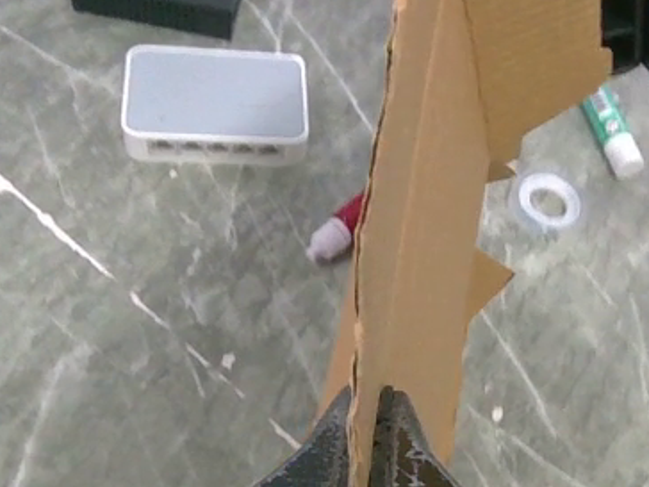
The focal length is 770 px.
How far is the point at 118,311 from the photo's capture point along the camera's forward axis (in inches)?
15.94

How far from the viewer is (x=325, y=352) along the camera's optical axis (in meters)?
0.403

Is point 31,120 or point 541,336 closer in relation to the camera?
point 541,336

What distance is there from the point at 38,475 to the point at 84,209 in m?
0.148

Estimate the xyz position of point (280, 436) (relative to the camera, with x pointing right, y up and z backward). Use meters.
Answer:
(-0.021, -0.095, -0.376)

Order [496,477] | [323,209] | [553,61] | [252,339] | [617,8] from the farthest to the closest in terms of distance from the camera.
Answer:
[323,209] > [252,339] > [496,477] > [617,8] > [553,61]

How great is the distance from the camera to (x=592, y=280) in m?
0.446

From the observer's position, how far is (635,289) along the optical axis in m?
0.446

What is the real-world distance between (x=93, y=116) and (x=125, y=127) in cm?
4.0

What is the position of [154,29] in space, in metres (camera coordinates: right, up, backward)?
(-0.107, 0.135, -0.519)

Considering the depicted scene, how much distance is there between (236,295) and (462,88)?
0.224 m

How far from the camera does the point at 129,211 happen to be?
1.443ft

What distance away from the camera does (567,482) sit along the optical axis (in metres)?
0.376

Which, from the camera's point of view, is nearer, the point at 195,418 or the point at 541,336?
the point at 195,418

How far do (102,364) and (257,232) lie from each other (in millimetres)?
110

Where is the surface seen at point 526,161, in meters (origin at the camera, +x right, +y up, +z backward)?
(0.131, 0.053, -0.492)

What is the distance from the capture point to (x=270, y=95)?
468mm

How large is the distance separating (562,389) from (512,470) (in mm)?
57

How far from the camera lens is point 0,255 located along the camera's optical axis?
1.366ft

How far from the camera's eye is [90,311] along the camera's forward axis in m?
0.403

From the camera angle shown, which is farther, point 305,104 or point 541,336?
point 305,104

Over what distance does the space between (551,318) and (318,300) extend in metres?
0.134

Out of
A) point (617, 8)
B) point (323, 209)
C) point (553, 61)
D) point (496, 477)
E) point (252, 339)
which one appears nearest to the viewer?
point (553, 61)
